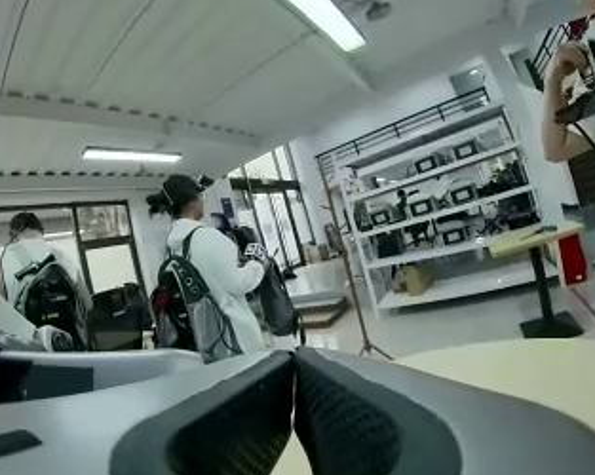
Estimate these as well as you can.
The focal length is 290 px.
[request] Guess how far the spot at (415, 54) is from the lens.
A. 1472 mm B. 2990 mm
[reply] B
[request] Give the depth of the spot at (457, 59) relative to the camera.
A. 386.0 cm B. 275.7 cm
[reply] B
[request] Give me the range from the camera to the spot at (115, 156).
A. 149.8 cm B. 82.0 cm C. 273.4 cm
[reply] C
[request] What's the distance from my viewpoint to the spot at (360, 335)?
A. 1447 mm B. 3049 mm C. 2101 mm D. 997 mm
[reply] B
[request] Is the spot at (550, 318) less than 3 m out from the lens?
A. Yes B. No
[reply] A
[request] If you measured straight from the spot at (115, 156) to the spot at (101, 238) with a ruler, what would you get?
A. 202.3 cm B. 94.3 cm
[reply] A
